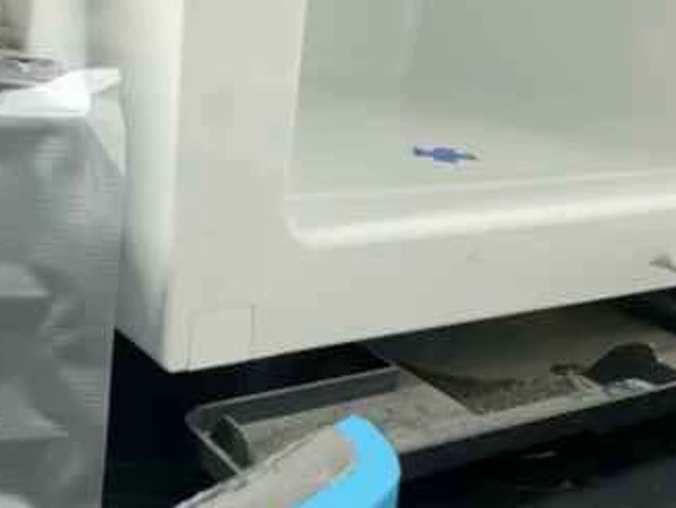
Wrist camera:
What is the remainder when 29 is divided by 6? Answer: 5
Distance, the spot located at (x=525, y=419) to the point at (x=42, y=492)? Answer: 131 mm
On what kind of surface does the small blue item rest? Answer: A smooth, pale surface with a raised rim
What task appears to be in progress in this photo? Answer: Possibly retrieving a small blue object
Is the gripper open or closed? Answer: It cannot be determined from this view
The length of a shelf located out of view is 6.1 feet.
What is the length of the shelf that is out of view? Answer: 6.1 feet
Say which is more distant from the camera: the spot located at (x=525, y=419) or the point at (x=668, y=353). Answer: the point at (x=668, y=353)
The point at (x=527, y=260) closer than 130 mm to the lens? Answer: no
